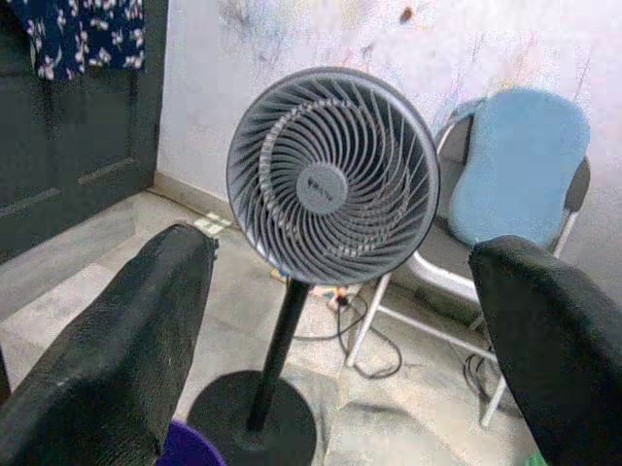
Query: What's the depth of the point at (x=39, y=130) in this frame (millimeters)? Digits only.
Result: 949
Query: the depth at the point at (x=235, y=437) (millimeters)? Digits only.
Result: 826
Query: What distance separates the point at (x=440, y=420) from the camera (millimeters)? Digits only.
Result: 1010
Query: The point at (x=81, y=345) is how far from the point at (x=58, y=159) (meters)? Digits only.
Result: 1.178
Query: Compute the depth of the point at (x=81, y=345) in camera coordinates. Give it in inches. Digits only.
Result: 2.2
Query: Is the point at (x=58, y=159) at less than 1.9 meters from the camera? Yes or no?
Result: Yes.
